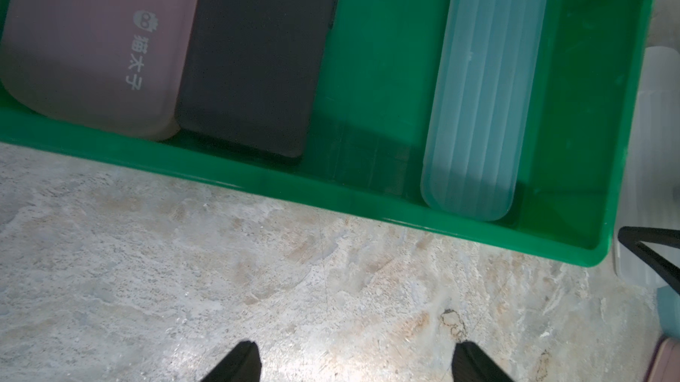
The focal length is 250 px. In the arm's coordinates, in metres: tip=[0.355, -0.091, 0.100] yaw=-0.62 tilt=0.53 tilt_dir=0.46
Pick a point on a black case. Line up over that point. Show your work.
Black case: pixel (254, 67)
Spot straight below the gripper: (324, 282)
Gap right in the picture ≈ -0.043 m
Gap up in the picture ≈ 0.122 m
Picture right, in the arm's axes = (cos(yaw), sin(yaw)) = (cos(-0.62), sin(-0.62)) = (0.814, -0.581)
Picture up, in the arm's axes = (-sin(yaw), cos(yaw)) = (0.581, 0.814)
Move = gap right * picture right + gap up * picture up = -0.043 * (0.814, -0.581) + 0.122 * (0.581, 0.814) = (0.036, 0.124) m
Target = tip + move = (0.355, -0.091) + (0.036, 0.124) = (0.391, 0.033) m
Length of the move = sqrt(0.036^2 + 0.124^2) = 0.129 m
Lined up before the move (within 0.02 m)? 0.129 >= 0.02, so no
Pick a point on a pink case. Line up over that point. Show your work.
Pink case: pixel (89, 52)
Spot straight below the gripper: (324, 282)
Gap right in the picture ≈ -0.118 m
Gap up in the picture ≈ 0.122 m
Picture right, in the arm's axes = (cos(yaw), sin(yaw)) = (cos(-0.62), sin(-0.62)) = (0.814, -0.581)
Picture up, in the arm's axes = (-sin(yaw), cos(yaw)) = (0.581, 0.814)
Move = gap right * picture right + gap up * picture up = -0.118 * (0.814, -0.581) + 0.122 * (0.581, 0.814) = (-0.025, 0.168) m
Target = tip + move = (0.355, -0.091) + (-0.025, 0.168) = (0.330, 0.077) m
Length of the move = sqrt((-0.025)^2 + 0.168^2) = 0.170 m
Lined up before the move (within 0.02 m)? 0.170 >= 0.02, so no
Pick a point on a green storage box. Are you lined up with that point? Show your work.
Green storage box: pixel (273, 185)
Spot straight below the gripper: (324, 282)
Gap right in the picture ≈ -0.031 m
Gap up in the picture ≈ 0.060 m
Picture right, in the arm's axes = (cos(yaw), sin(yaw)) = (cos(-0.62), sin(-0.62)) = (0.814, -0.581)
Picture up, in the arm's axes = (-sin(yaw), cos(yaw)) = (0.581, 0.814)
Move = gap right * picture right + gap up * picture up = -0.031 * (0.814, -0.581) + 0.060 * (0.581, 0.814) = (0.010, 0.067) m
Target = tip + move = (0.355, -0.091) + (0.010, 0.067) = (0.365, -0.024) m
Length of the move = sqrt(0.010^2 + 0.067^2) = 0.068 m
Lined up (within 0.02 m)? 0.068 >= 0.02, so no
